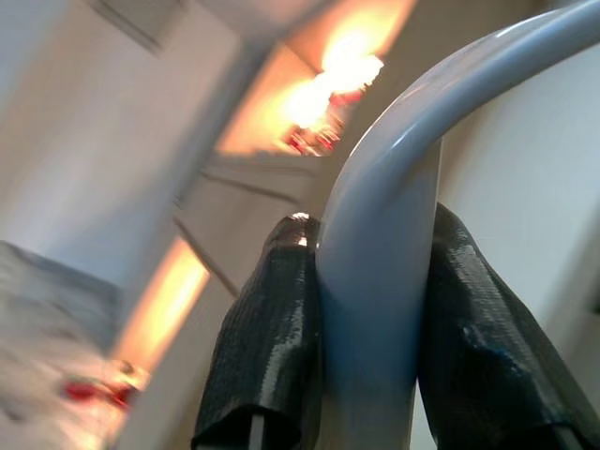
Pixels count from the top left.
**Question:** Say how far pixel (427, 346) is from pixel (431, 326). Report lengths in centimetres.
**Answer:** 0.4

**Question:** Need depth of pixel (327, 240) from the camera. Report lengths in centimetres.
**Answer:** 6.6

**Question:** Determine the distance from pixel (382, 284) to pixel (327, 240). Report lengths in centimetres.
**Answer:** 1.2

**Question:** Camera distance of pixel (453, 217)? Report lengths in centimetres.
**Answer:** 7.8

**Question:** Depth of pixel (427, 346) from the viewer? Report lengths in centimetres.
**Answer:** 6.3

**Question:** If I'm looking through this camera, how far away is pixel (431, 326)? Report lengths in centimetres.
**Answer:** 6.3

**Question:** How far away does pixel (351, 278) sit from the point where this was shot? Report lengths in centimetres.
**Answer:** 6.5

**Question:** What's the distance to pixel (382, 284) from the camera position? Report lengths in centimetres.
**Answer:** 6.5

